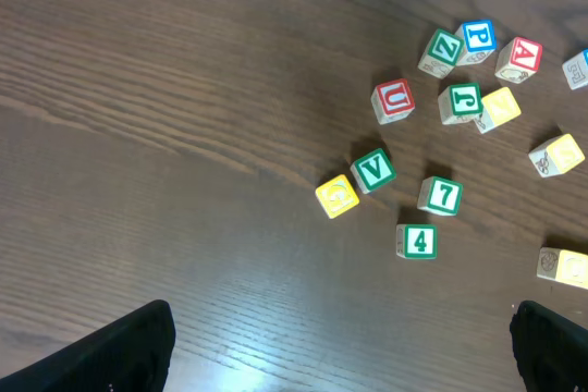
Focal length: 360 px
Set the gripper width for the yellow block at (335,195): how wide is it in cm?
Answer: 3.1 centimeters.
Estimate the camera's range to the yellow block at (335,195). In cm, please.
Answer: 31.6 centimeters.
